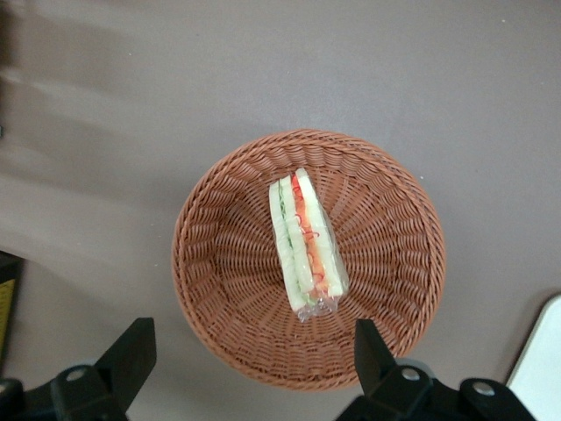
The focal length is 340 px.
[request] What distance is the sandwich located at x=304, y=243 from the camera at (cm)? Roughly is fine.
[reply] 31 cm
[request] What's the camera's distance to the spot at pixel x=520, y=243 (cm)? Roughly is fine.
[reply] 40 cm
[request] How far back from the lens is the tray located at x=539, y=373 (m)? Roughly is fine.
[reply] 0.42 m
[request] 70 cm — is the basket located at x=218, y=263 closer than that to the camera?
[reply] yep
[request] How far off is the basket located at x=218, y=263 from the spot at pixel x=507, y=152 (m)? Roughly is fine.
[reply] 0.36 m
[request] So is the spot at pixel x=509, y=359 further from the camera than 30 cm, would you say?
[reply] yep
